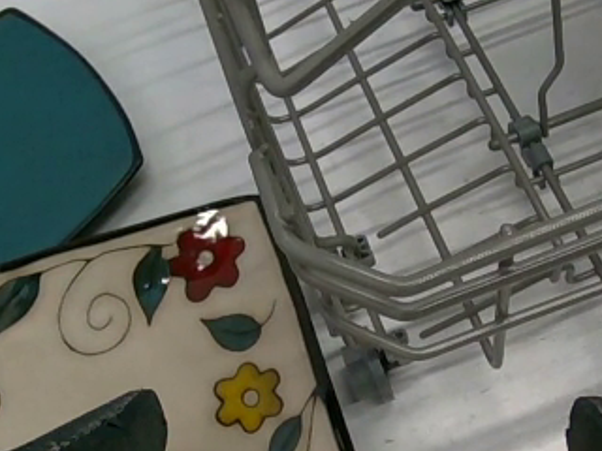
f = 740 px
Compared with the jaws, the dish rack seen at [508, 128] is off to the right.
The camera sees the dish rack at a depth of 365mm.
